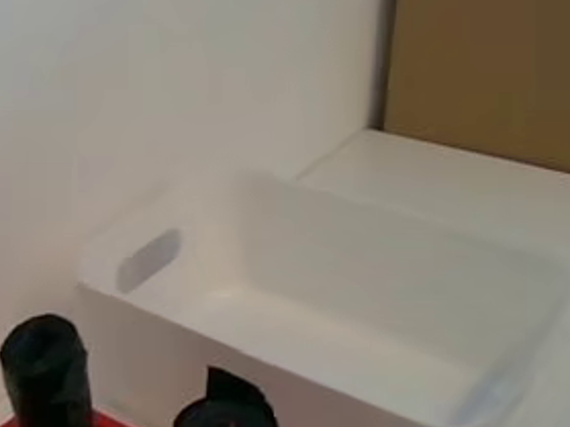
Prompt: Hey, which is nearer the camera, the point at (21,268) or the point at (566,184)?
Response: The point at (21,268).

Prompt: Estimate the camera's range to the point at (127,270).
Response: 60.6 centimetres.

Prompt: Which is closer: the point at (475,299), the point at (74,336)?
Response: The point at (74,336).

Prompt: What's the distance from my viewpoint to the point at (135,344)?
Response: 52.2 centimetres.

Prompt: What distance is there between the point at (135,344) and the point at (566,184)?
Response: 56.0 centimetres.

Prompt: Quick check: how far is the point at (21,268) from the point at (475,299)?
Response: 32.9 centimetres.

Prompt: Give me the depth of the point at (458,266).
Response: 59.6 centimetres.

